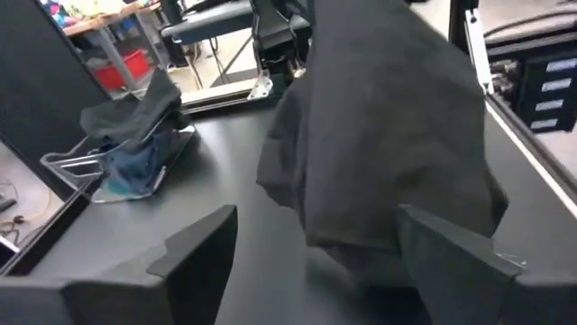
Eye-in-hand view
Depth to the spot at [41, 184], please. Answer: ~100.2 inches
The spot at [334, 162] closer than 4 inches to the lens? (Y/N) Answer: N
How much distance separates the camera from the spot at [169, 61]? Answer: ~140.5 inches
